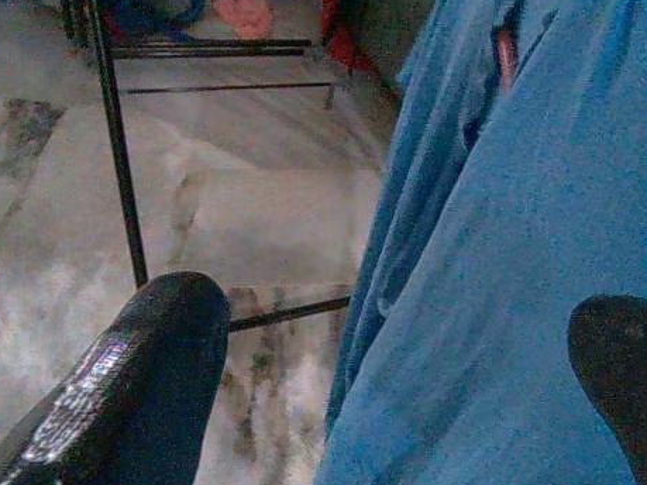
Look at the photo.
Query: Distance, the point at (257, 482) to the point at (516, 88), in cm? Digits only.
Result: 67
Query: Distance, the point at (198, 240) to the point at (467, 75), in cm? Digits only.
Result: 76
Query: Distance, the point at (639, 478) to the point at (248, 418), in cm? Digits only.
Result: 79
Query: Relative to the camera, is the point at (467, 75) farther off than the point at (639, 478)? Return a boolean.
Result: true
Query: In this image, which is closer: the point at (257, 482) or the point at (516, 88)?
Result: point at (516, 88)
